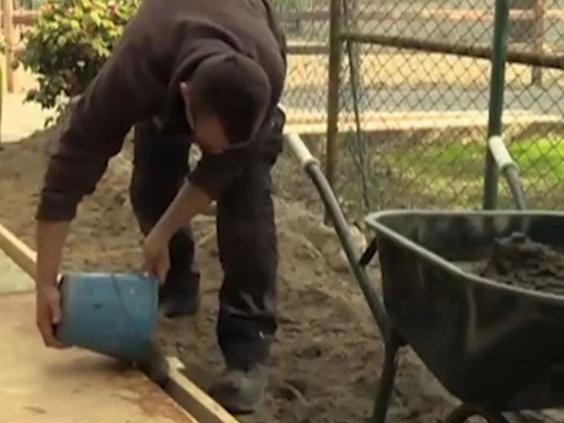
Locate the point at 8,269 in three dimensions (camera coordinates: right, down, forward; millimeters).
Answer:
(-1152, 246, 4762)

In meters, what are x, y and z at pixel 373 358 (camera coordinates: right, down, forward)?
(0.31, 0.50, 3.81)

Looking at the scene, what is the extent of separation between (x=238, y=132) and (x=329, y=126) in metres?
2.75

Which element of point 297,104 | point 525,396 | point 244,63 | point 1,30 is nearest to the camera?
point 525,396

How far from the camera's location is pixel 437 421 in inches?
130

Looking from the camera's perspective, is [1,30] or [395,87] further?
[1,30]

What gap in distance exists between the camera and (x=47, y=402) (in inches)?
115

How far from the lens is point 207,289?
445cm

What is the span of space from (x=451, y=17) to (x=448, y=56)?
0.60 meters

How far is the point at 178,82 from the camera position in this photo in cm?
261

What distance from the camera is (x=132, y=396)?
9.81 feet

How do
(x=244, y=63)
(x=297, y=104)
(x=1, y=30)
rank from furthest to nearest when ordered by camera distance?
(x=1, y=30), (x=297, y=104), (x=244, y=63)

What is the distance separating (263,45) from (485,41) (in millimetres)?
3073

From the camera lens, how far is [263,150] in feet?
10.3

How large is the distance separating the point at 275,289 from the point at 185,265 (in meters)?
0.55

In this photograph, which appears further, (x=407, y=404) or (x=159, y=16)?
(x=407, y=404)

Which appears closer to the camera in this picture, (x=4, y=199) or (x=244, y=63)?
(x=244, y=63)

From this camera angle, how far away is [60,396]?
9.72 feet

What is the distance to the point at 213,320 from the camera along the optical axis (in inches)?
161

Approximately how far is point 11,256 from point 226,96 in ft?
8.54

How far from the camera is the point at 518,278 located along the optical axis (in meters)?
2.42

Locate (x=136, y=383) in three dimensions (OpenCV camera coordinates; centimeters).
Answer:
(-40, 47, 308)

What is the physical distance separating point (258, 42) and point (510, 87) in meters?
3.44
